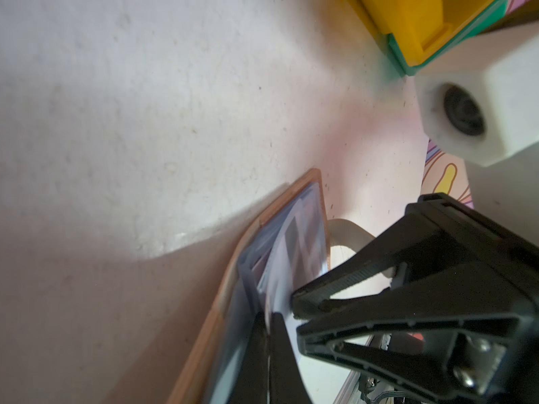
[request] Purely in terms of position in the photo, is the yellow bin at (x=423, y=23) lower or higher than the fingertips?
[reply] higher
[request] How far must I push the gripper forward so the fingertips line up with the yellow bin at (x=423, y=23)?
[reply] 10.1 centimeters
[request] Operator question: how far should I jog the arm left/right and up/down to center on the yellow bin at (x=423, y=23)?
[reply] 9.4 centimeters right, 11.5 centimeters up
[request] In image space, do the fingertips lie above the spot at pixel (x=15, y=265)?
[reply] no
